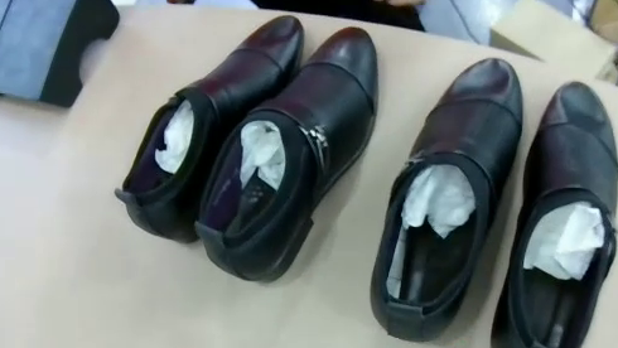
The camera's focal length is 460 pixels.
> To grasp the shoes, what opening width is needed in inches? Roughly is fine.
around 4in
